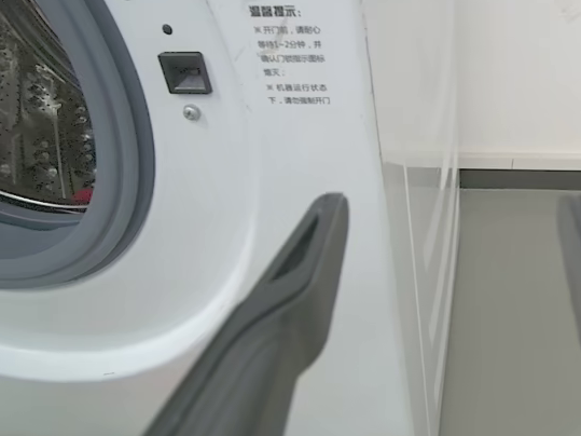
(1) Would you say the spot at (10, 398) sits under 100cm away from the camera? Write 1 for yes and 0 for no.
Solution: 1
(2) How far into the scene is the spot at (84, 301), counting from the camera? I need it in cm. Round it.
Solution: ~45cm
(3) Could you work out the distance between the spot at (10, 398) and the spot at (84, 301)? I need it in cm. Round it.
Solution: ~15cm
(4) Depth check: which is nearer the camera, the spot at (203, 218) or the spot at (154, 334)?
Solution: The spot at (203, 218)
(5) How far into the scene is the spot at (99, 419), counting from the camera? I need it in cm. Round it.
Solution: ~52cm
